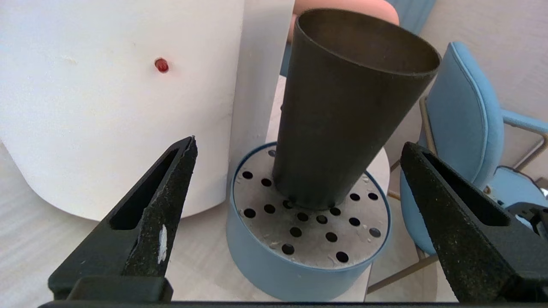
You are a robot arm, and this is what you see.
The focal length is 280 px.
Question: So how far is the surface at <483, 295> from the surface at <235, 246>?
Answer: Around 0.153 metres.

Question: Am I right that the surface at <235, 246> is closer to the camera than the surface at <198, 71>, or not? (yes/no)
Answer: No.

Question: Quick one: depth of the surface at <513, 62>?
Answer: Around 0.924 metres.

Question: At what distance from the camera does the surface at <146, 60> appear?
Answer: Around 0.126 metres.

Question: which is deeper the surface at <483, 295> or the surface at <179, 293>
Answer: The surface at <179, 293>.

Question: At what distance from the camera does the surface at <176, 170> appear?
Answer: Around 0.103 metres.

